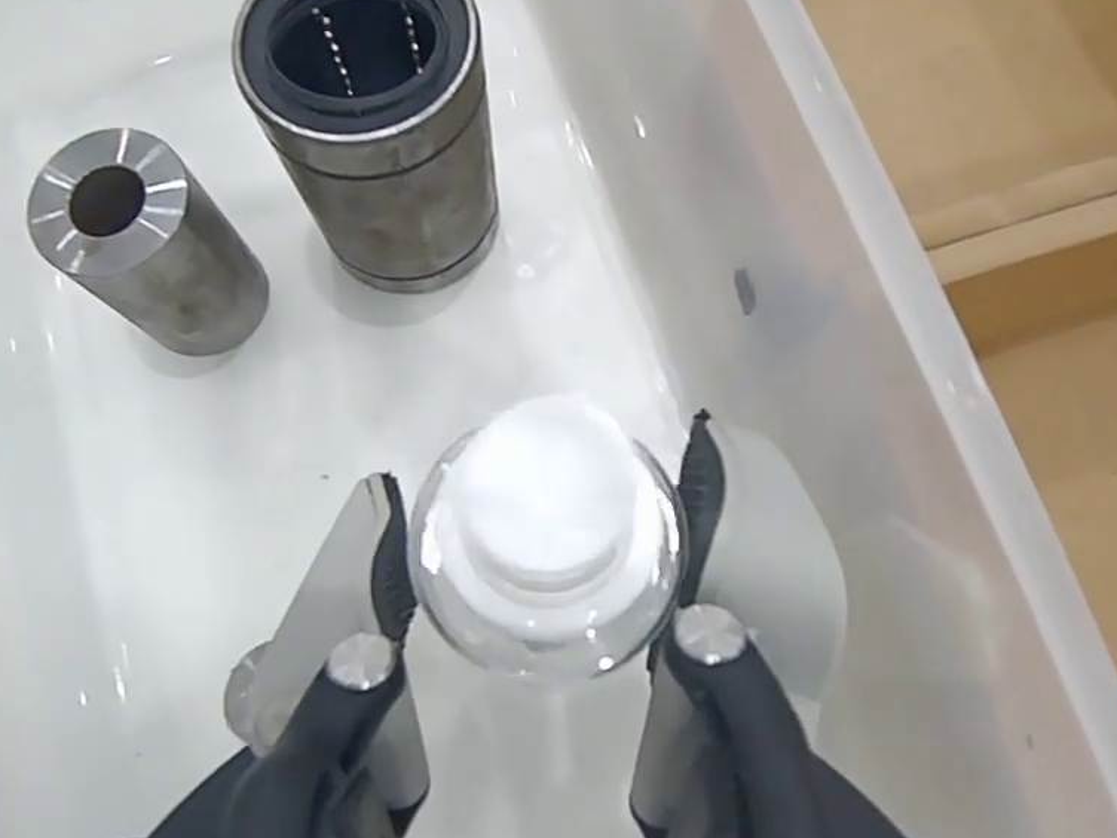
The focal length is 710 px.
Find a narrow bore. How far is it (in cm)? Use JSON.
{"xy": [107, 202], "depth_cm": 16.6}
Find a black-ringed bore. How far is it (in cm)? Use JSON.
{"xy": [383, 152], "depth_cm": 14.5}
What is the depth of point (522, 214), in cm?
21.5
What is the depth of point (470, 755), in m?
0.19
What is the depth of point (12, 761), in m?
0.19
